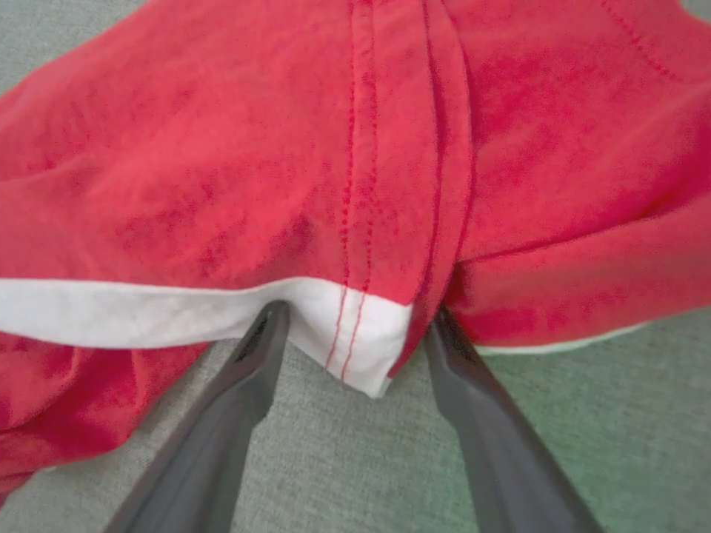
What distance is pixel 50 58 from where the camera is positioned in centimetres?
14.7

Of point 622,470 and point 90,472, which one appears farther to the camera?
point 90,472

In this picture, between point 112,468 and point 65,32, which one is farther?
point 65,32

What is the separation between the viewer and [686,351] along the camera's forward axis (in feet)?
0.250

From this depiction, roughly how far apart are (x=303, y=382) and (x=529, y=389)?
0.058 m

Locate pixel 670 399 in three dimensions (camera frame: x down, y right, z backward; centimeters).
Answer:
(2.9, 6.9, -7.5)

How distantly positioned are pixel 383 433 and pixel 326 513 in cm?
2.7

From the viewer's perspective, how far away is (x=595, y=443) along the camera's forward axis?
7.8cm

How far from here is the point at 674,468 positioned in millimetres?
73

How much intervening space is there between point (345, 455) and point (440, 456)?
2.4 cm

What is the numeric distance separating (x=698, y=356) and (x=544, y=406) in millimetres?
34

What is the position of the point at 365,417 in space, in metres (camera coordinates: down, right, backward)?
(0.039, 0.002, -0.092)

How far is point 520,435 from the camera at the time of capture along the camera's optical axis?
6.3 cm

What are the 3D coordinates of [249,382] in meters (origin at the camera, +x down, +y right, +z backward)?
(0.026, -0.024, -0.079)

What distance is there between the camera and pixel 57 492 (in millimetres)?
120

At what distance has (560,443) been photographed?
0.079 m

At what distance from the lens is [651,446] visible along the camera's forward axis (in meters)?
0.075

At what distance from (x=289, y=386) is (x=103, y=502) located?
83 millimetres

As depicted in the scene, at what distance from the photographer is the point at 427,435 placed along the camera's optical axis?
0.086 m

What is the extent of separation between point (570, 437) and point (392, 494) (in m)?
0.045

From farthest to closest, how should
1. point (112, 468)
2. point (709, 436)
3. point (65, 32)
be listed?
1. point (65, 32)
2. point (112, 468)
3. point (709, 436)

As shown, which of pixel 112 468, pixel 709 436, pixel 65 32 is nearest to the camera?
pixel 709 436

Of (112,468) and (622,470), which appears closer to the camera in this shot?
(622,470)
